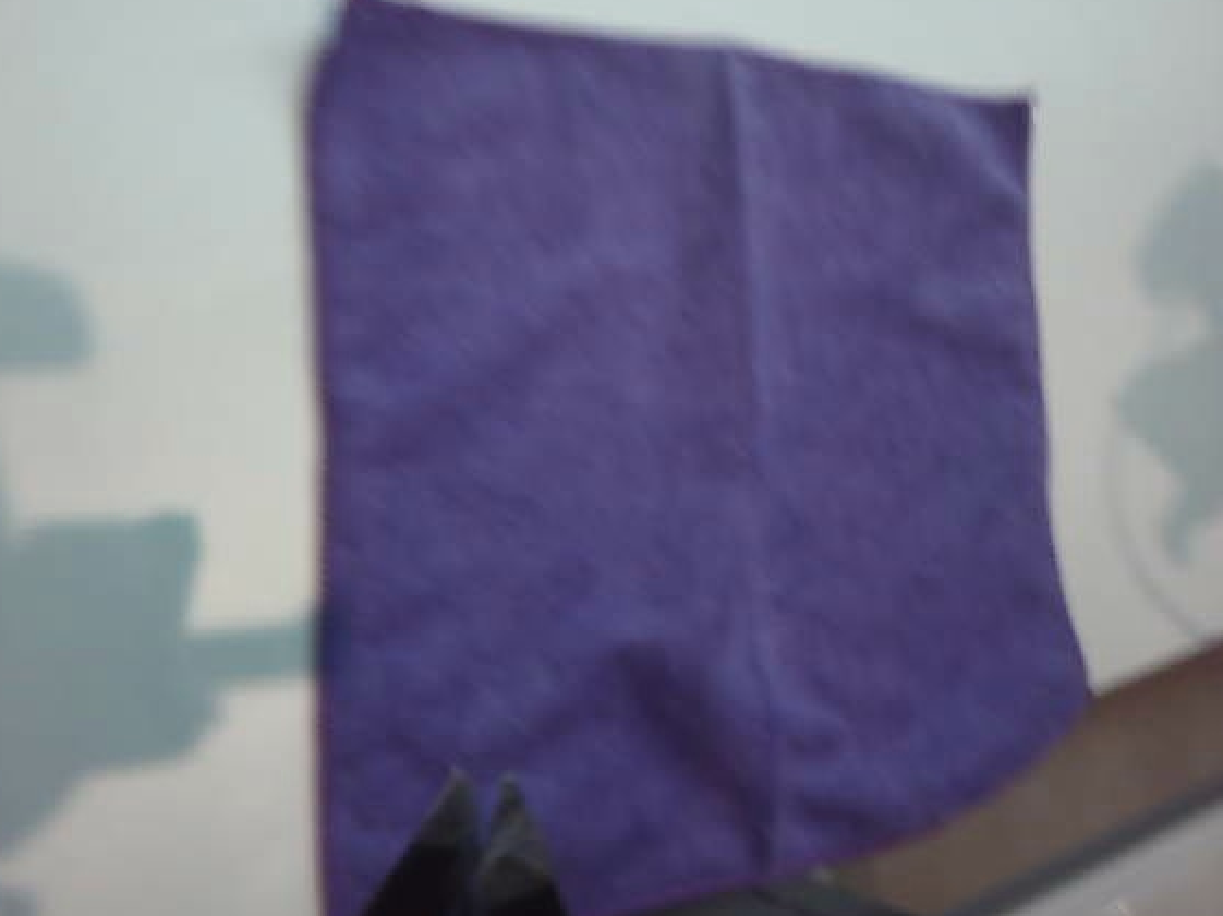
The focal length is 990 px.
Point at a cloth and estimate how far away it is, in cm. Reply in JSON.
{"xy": [692, 446], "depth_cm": 34.1}
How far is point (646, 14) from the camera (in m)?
0.35
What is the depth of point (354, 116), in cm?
30.2
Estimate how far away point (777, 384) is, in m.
0.36
